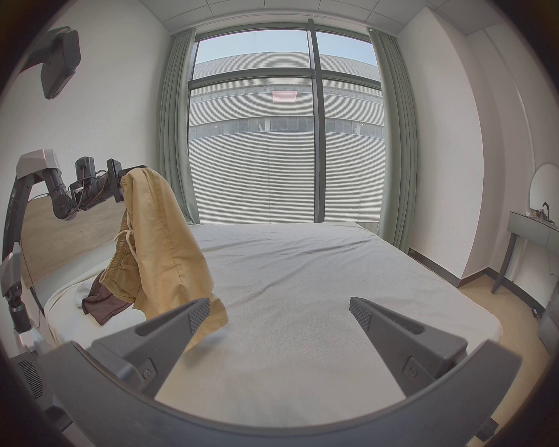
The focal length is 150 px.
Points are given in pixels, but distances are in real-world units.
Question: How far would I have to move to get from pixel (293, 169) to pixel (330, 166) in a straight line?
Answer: Around 37.6 cm.

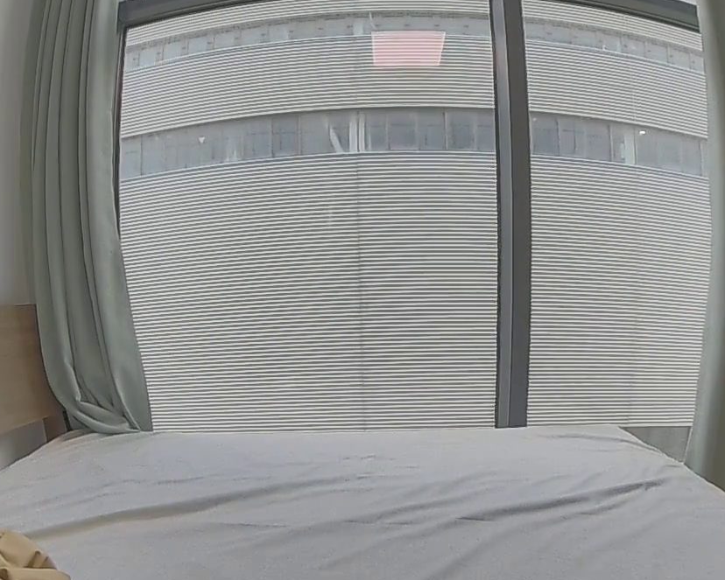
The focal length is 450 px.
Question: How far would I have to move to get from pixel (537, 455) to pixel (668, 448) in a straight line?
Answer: Around 72.4 cm.

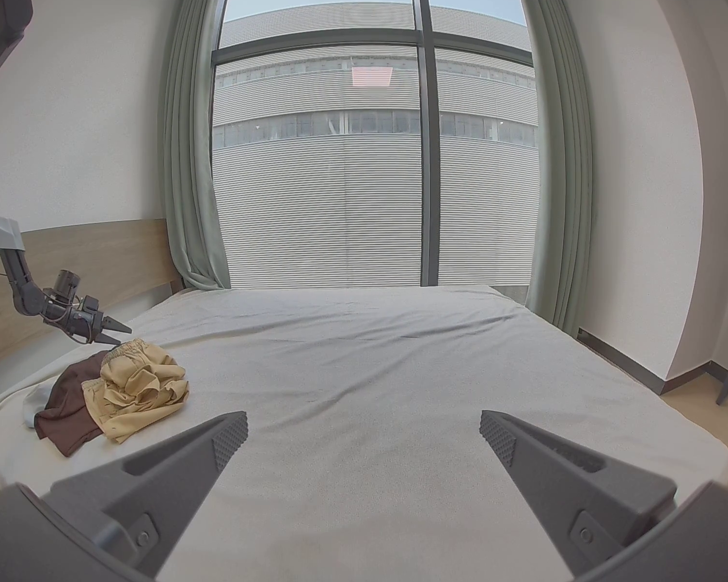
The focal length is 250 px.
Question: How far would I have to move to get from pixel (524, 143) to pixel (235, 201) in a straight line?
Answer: Around 188.4 cm.

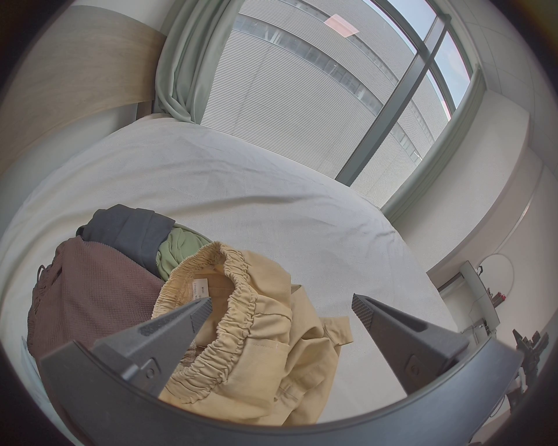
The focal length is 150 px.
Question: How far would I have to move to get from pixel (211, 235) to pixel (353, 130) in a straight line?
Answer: Around 137.9 cm.

